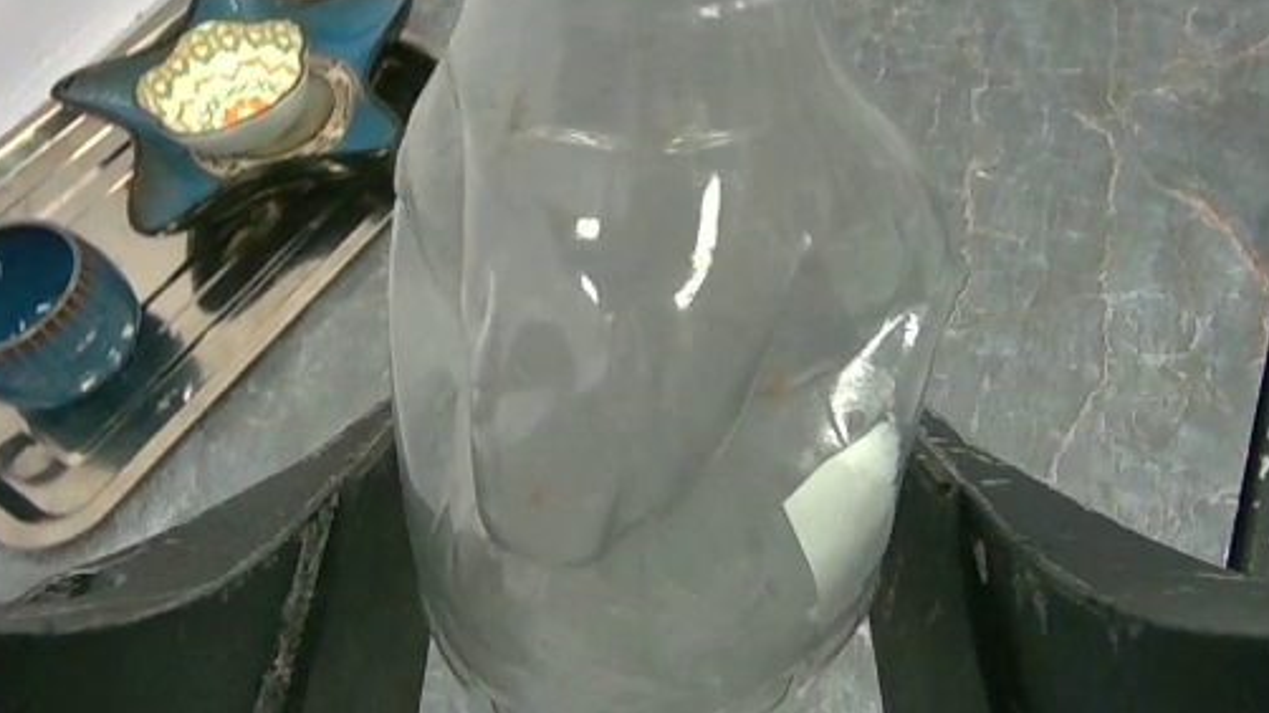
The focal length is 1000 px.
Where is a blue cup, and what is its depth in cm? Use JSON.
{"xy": [13, 332], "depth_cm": 48.6}
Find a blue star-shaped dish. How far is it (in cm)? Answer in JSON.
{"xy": [352, 29], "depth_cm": 59.2}
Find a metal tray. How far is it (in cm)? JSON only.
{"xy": [36, 479], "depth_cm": 46.8}
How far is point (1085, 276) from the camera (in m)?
0.488
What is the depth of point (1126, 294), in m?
0.480
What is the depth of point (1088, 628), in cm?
6.8
